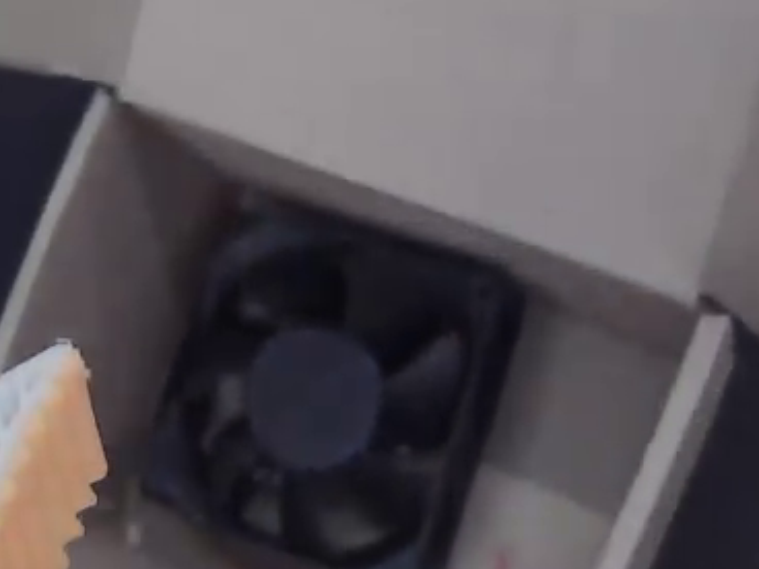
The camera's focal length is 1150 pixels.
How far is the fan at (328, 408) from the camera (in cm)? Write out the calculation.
Real span ≈ 9.8 cm
Opposite edges: (284, 552), (382, 235)
Span in the image = √((382 - 284)² + (552 - 235)²) = 332 px
Distance from the camera = focal length · real span / span in the image = 1150 · 9.8 / 332 = 33.9 cm
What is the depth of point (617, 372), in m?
0.330
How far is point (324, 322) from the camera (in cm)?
32.7
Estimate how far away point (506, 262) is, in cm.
29.6
